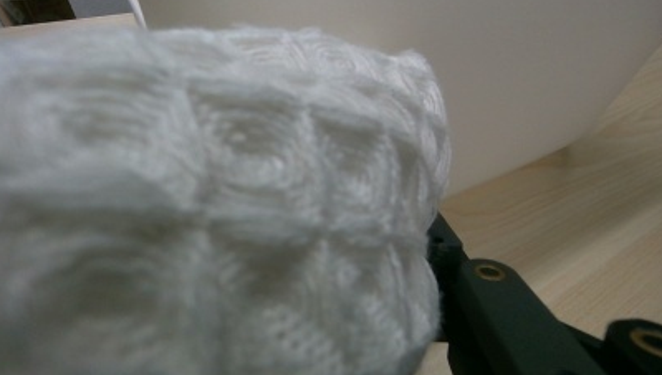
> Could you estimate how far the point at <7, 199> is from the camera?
It's about 4.1 cm away.
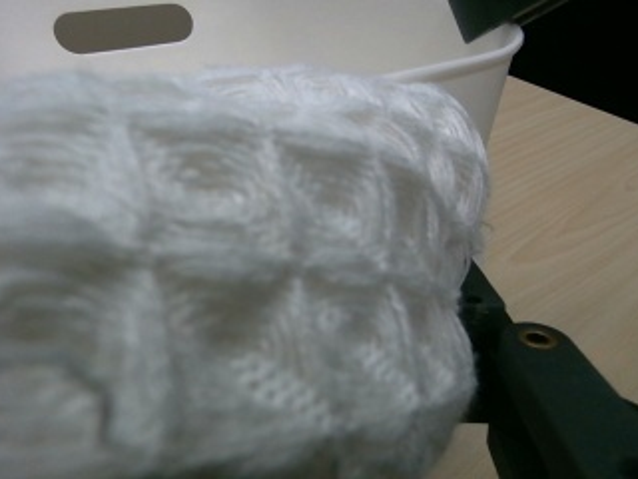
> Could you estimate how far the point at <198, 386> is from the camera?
It's about 4.9 cm away.
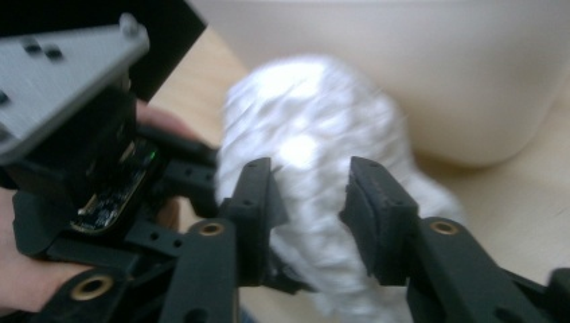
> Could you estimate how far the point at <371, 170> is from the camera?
It's about 8.8 cm away.
